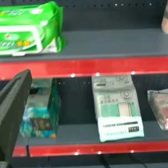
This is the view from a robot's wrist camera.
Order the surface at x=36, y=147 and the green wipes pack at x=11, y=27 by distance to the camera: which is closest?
The green wipes pack at x=11, y=27.
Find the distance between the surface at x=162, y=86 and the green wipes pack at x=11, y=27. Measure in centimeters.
It comes to 76.3 cm.
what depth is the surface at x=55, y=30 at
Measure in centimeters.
Looks like 42.0 cm.
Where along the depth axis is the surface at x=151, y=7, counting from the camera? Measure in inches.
About 25.8 in from the camera.
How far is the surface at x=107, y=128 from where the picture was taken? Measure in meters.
The depth is 0.709 m.
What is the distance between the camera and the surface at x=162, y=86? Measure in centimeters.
About 90.8 cm.
